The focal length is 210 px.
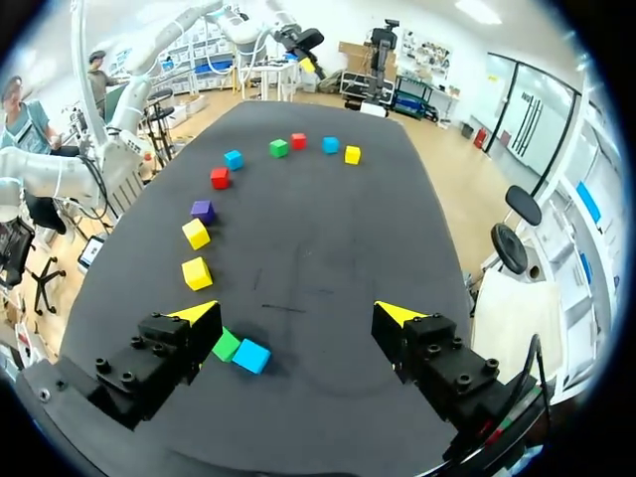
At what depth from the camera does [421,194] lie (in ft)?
1.408

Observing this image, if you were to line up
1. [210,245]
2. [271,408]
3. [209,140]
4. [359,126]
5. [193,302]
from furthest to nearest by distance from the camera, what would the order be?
[359,126]
[209,140]
[210,245]
[193,302]
[271,408]

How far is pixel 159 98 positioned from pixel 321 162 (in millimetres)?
1509

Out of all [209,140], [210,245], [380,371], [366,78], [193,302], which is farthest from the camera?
[366,78]

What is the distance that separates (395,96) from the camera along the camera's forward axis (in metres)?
3.039

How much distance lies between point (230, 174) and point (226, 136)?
0.202m

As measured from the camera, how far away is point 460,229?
1.443 metres

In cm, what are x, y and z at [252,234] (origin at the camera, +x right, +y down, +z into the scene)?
(-8.1, 0.4, 32.7)

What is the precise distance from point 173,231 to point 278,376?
0.288 m

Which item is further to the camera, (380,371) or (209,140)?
(209,140)

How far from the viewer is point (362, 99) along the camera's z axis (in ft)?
9.904

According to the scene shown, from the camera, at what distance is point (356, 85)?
2.916 meters

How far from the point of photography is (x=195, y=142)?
1.698 ft

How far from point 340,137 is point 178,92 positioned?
510.4 cm

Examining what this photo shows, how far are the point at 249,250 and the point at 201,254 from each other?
0.257 feet

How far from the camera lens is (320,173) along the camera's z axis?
1.442ft

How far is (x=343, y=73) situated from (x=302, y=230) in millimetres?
3751

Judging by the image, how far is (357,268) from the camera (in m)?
0.300

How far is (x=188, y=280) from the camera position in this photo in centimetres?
23.4

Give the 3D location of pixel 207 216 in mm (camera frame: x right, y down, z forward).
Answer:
(-156, -24, 313)

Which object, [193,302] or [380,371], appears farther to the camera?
[193,302]

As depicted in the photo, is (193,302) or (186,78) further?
(186,78)

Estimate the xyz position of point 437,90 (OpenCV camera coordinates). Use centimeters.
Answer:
(254.8, -268.5, 272.6)
